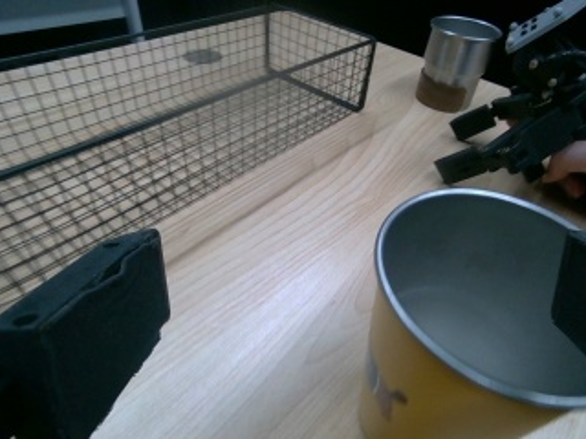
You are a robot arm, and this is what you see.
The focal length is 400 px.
For the spot at pixel x=376, y=364 versus the spot at pixel x=227, y=277, closer to the camera is the spot at pixel x=376, y=364.
Measured in 3D, the distance from the spot at pixel x=458, y=211 to the spot at pixel x=227, y=277 is 153 millimetres.
Of the pair the spot at pixel x=129, y=211 and the spot at pixel x=237, y=368, the one farther out is the spot at pixel x=129, y=211.
In camera coordinates, the spot at pixel x=458, y=211 has a depth of 157 millimetres.
By my estimate, the spot at pixel x=90, y=399 is 67 millimetres from the camera.
The image puts the spot at pixel x=301, y=315 at a depth of 240 millimetres.
